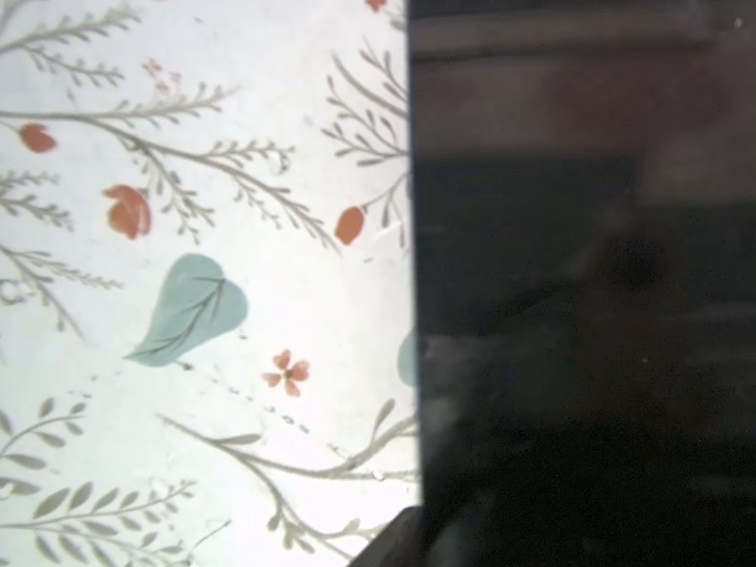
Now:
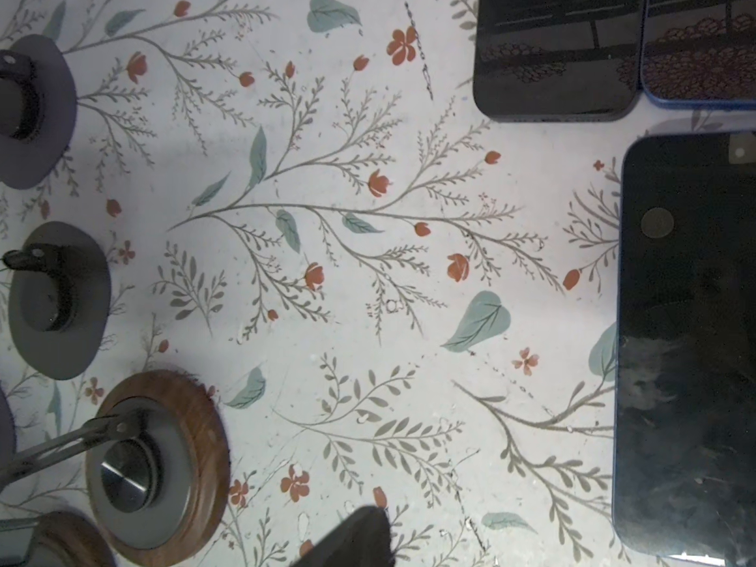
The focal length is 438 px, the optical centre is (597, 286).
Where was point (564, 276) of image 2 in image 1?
[336, 220]
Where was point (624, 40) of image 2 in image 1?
out of view
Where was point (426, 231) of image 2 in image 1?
[47, 141]
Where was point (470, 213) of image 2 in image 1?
[133, 103]
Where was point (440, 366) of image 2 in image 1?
[132, 392]
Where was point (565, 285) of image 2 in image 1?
[339, 237]
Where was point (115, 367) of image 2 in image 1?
out of view
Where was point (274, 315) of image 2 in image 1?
out of view
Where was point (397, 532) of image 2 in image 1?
out of view
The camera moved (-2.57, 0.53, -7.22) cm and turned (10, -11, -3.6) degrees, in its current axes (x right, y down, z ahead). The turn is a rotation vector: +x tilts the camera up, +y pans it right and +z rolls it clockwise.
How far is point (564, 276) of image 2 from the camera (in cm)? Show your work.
Same point in image 1: (336, 220)
Lens distortion: small
Corrected for the turn = (336, 220) rotated by (-10, 11, 3.6) degrees = (444, 287)
Shift in x = 444 - 564 = -120 px
Pixels from centre = 444 - 597 = -153 px
Depth = (focal length · move right - pixels from centre · move ahead) / shift = (438 · (-2.57) - (-153) · (-7.22)) / (-120) = (-1125.66 - 1104.66) / (-120) = -2230.32 / (-120) = 18.6 cm
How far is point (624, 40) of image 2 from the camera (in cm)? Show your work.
Same point in image 1: out of view, so can't triangulate
Estimated depth ≈ 17.4 cm
